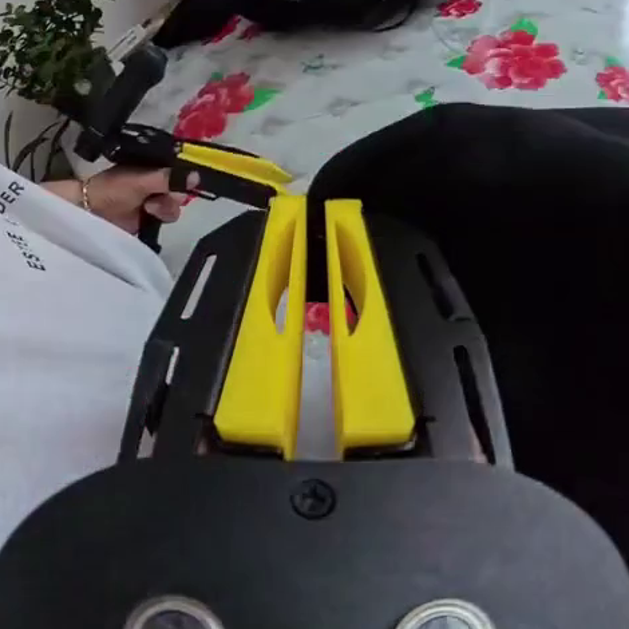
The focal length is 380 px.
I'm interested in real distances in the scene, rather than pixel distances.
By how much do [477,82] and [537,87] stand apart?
0.083 metres

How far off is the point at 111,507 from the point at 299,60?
0.734m

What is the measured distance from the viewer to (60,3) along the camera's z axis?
1.927 feet

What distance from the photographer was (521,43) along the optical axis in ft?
1.308

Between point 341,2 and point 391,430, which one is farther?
point 341,2

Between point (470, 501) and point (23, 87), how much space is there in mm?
1266

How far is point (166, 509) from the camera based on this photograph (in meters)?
0.051

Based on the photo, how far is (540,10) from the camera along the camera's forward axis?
0.402 m

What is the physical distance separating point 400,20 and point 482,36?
6.47 inches

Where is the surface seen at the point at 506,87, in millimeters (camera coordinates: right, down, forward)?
(256, -273, 389)

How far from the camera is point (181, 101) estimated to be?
726 mm

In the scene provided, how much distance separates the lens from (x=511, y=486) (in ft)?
0.174

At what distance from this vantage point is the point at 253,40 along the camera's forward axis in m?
0.700

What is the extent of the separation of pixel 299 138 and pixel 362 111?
0.102 meters

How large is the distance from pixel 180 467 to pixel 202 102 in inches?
31.53

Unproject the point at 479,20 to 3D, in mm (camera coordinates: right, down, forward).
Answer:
(280, -446, 445)

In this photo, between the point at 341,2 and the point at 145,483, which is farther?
the point at 341,2

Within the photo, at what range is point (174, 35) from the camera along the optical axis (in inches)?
34.17

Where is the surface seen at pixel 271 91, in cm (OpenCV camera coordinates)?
(-7.6, -39.4, 58.9)

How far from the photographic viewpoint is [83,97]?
670mm
